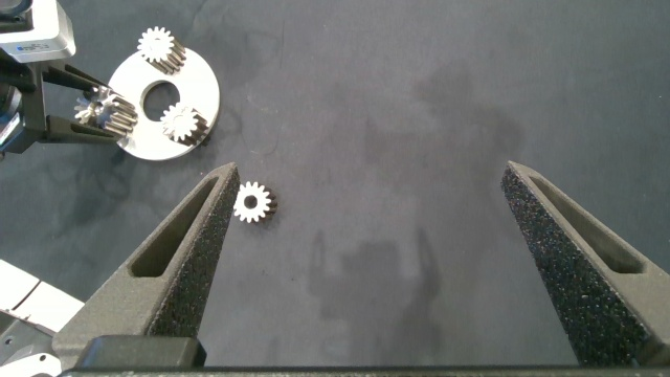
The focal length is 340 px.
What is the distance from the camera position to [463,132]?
0.360 metres

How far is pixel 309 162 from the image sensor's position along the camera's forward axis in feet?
1.221

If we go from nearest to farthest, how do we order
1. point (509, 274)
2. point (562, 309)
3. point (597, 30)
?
1. point (562, 309)
2. point (509, 274)
3. point (597, 30)

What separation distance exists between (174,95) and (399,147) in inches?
10.61

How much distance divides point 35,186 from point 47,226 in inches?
2.05

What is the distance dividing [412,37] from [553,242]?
34.1cm

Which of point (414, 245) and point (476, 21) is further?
point (476, 21)

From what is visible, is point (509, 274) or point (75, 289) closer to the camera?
point (509, 274)

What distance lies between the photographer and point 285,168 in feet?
1.227

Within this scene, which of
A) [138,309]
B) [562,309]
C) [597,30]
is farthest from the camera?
[597,30]

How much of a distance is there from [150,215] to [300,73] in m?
0.234

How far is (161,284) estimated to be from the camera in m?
0.074

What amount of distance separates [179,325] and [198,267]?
1.5cm

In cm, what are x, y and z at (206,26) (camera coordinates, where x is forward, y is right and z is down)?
(40.7, -16.0, -19.6)

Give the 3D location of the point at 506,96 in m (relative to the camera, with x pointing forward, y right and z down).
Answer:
(0.360, 0.177, -0.098)

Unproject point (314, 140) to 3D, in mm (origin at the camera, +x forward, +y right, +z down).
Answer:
(375, -28, -53)

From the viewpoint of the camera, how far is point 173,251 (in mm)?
89

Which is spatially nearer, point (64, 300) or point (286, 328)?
point (286, 328)

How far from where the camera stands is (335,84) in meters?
0.381

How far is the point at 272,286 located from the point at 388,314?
4.88 inches

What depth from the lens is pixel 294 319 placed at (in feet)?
1.155

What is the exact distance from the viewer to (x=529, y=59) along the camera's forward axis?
1.190ft

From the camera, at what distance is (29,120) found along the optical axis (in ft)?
0.884
